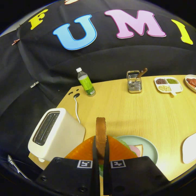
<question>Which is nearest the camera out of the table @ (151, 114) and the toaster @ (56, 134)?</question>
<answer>the toaster</answer>
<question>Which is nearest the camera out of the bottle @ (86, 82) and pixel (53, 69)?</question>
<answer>the bottle @ (86, 82)</answer>
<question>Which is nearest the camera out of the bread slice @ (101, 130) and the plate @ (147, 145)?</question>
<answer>the bread slice</answer>
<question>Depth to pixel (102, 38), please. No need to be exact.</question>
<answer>48cm</answer>
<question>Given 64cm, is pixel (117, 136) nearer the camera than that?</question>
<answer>yes</answer>
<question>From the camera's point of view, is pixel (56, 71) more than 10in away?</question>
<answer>yes</answer>
